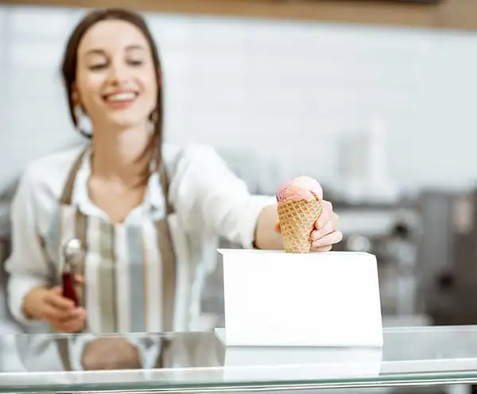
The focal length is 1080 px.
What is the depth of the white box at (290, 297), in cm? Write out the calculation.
Opposite edges: (224, 297), (380, 297)
True span ≈ 15.4 cm
Apparent span = 380 − 224 = 156 px
Distance = focal length × true span / apparent span = 1080 × 15.4 / 156 = 106.6 cm
